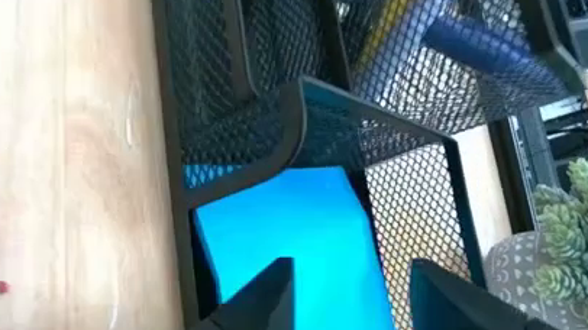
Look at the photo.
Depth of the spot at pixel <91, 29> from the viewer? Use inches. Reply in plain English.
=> Measured from the camera, the spot at pixel <91, 29> is 5.3 in away.
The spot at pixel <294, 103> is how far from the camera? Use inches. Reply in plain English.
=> The distance from the camera to the spot at pixel <294, 103> is 4.3 in.
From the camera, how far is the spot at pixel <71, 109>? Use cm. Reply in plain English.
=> The camera is separated from the spot at pixel <71, 109> by 12.4 cm.
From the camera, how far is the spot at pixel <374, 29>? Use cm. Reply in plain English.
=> Along the camera's viewing axis, the spot at pixel <374, 29> is 17.3 cm out.
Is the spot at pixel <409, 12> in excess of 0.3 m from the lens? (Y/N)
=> N
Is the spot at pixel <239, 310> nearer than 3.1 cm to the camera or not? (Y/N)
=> N
